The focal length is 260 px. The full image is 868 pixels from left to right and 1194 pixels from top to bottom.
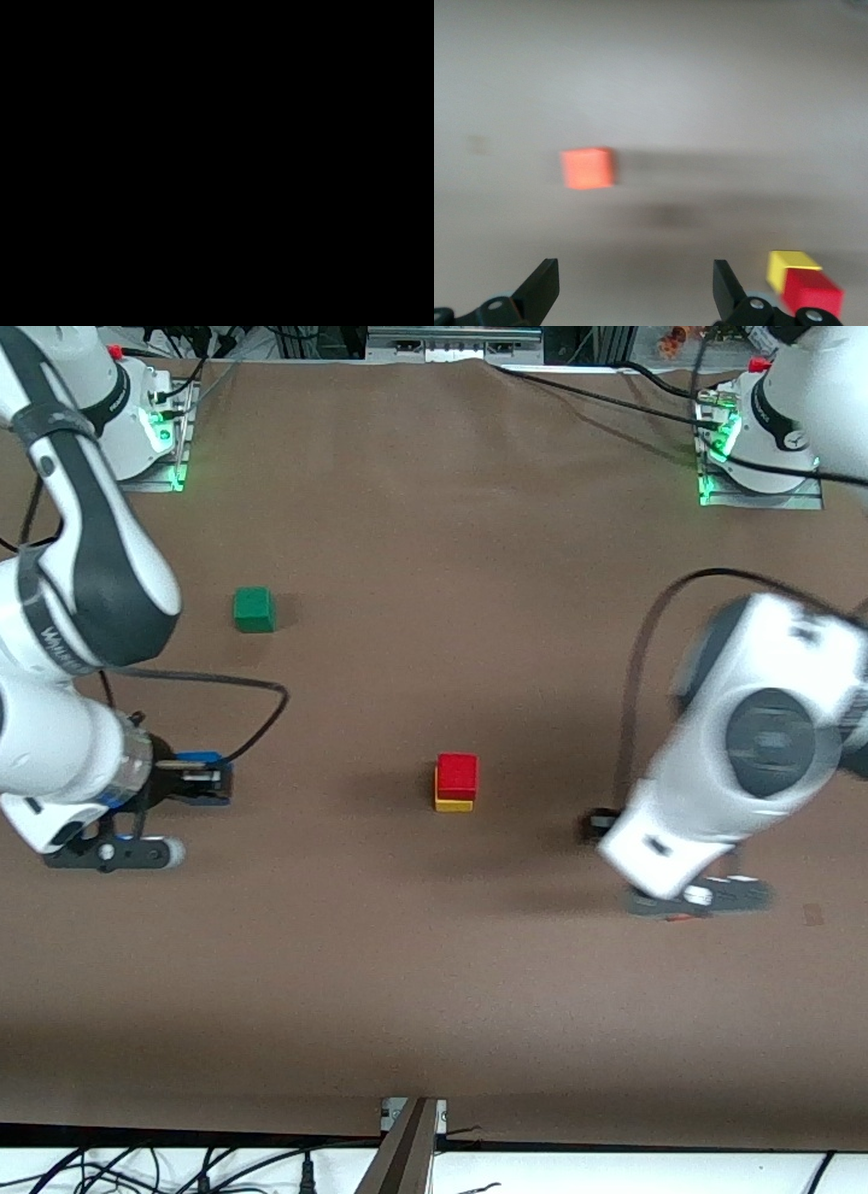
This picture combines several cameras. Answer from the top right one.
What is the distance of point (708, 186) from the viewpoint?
395 mm

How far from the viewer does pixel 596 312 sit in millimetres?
429

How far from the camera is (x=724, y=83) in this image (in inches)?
14.56

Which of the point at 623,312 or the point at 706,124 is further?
the point at 623,312

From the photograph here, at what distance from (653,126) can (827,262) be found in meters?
0.350

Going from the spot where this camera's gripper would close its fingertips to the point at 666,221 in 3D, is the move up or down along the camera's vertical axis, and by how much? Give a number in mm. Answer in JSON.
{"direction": "down", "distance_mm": 23}

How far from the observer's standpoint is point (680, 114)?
1.238 feet

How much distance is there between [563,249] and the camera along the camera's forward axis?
1.353 feet

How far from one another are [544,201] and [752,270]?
34.4 cm

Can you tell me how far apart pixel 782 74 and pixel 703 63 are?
0.369 ft

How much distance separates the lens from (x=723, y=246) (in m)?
0.410

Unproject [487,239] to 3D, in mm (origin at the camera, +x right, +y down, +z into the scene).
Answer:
(-261, 115, 411)

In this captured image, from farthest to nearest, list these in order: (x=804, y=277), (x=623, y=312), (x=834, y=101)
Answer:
(x=623, y=312), (x=834, y=101), (x=804, y=277)

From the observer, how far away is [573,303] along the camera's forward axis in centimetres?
42.7

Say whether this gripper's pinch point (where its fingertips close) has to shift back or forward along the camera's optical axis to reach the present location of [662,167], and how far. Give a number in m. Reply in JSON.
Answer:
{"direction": "forward", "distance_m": 0.226}

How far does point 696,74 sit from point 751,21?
101mm

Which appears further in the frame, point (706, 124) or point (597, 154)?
point (706, 124)

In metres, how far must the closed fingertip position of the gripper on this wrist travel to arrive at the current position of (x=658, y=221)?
0.242

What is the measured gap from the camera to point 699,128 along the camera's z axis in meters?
0.381

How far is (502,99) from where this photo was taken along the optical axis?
0.375 m

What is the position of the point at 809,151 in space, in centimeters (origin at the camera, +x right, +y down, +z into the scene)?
(23.1, -2.1, 38.6)

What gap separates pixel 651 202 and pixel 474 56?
1.070ft

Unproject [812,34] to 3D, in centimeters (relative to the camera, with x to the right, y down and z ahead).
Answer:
(21.9, -18.1, 35.8)

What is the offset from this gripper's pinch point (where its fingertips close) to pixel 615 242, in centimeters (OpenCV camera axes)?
(-4.9, 5.6, 24.6)

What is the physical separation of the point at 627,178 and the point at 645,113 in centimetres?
9.8

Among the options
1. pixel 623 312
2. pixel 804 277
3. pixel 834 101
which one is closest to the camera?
pixel 804 277
